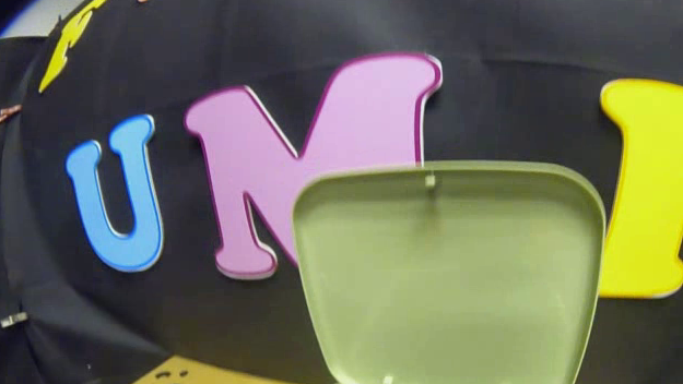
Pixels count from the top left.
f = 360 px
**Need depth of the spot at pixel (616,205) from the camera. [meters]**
0.289

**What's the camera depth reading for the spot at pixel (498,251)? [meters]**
0.176

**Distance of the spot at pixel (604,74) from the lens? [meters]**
0.269

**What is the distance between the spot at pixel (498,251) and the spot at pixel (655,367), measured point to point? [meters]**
0.445

